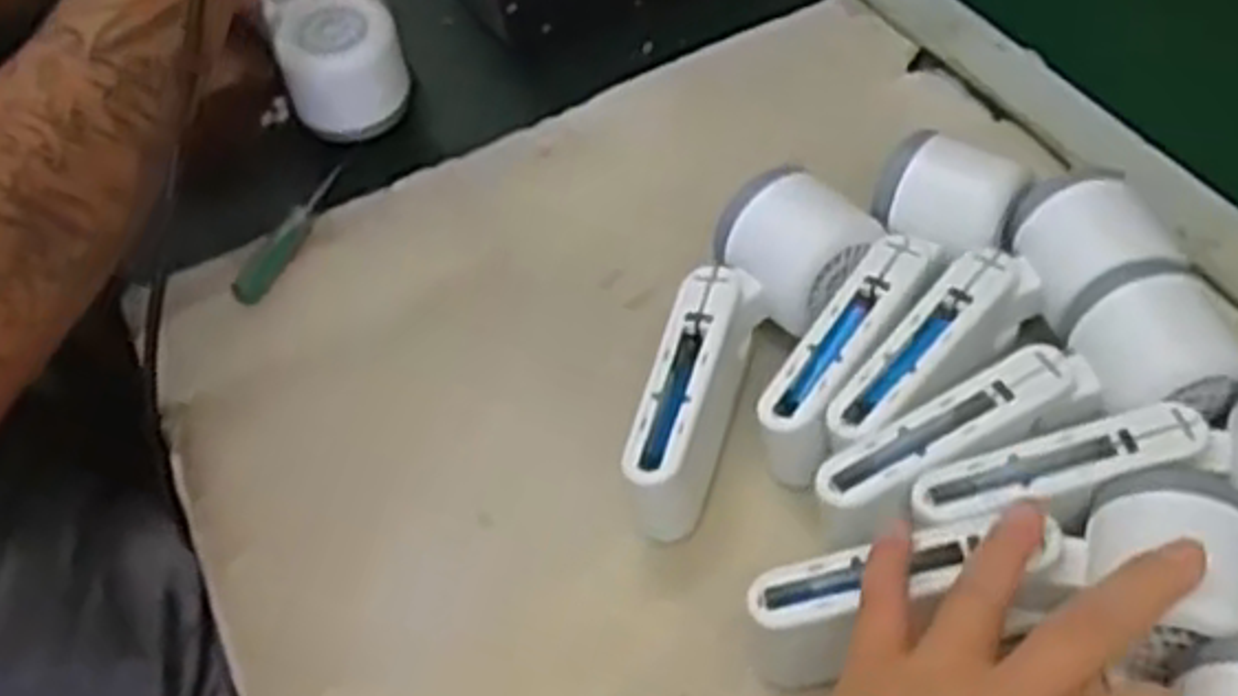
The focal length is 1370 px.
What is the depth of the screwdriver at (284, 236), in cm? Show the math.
Opposite edges: (346, 163), (236, 300)
True span across the view ≈ 8.4 cm
Span in the image = sqrt((346 - 236)^2 + (300 - 163)^2) = 176 px
Depth = focal length * true span / span in the image = 1370 * 8.4 / 176 = 65.4 cm
